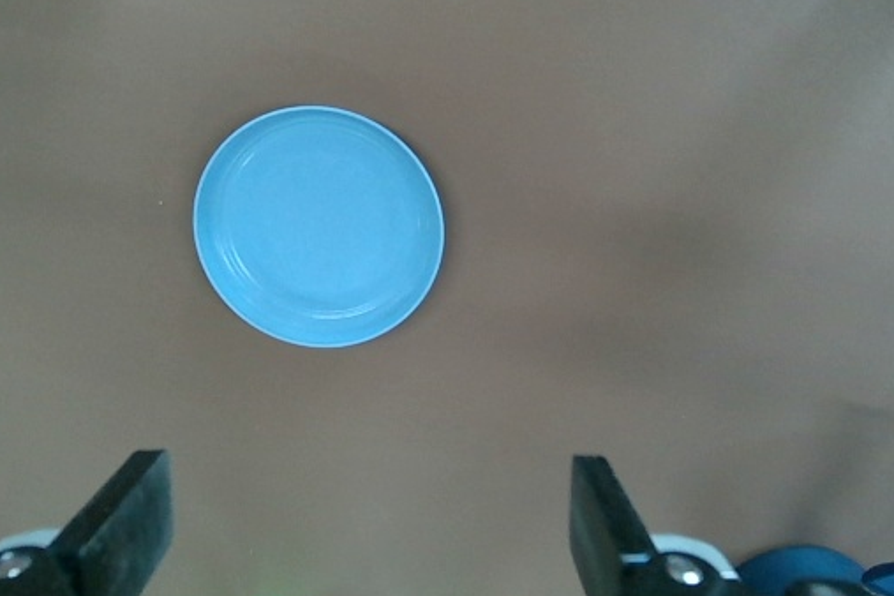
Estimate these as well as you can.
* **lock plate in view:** No.
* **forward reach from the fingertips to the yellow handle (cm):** No yellow handle in this image.
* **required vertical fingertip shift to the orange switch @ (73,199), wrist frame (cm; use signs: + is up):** Not in the image.
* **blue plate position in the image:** (318,226)
